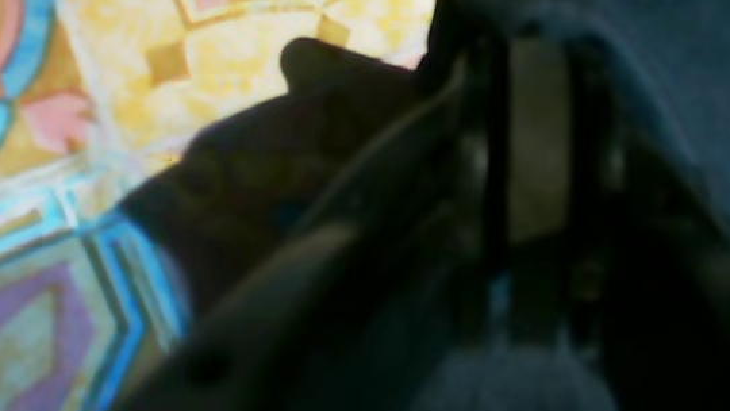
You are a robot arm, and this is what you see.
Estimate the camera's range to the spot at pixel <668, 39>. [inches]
7 inches
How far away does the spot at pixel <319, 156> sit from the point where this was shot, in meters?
0.16 meters
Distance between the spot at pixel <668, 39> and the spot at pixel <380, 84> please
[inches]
3 inches
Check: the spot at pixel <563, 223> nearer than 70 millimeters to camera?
no
